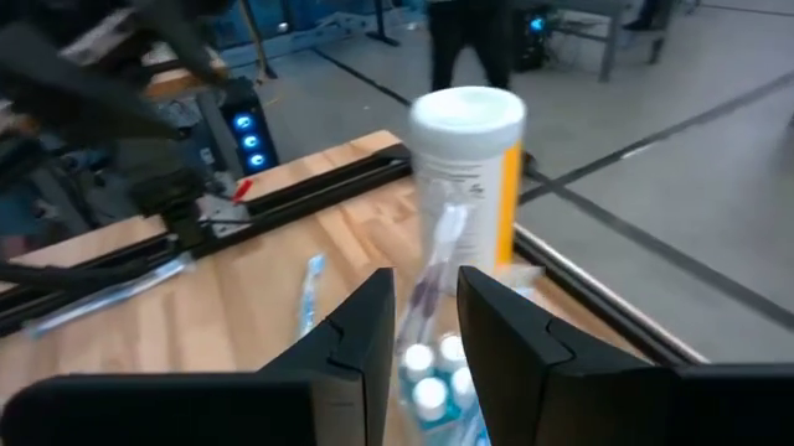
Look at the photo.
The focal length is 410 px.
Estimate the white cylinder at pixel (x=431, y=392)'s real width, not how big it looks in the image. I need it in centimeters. 2.2
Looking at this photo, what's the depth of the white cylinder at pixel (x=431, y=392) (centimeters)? 28.4
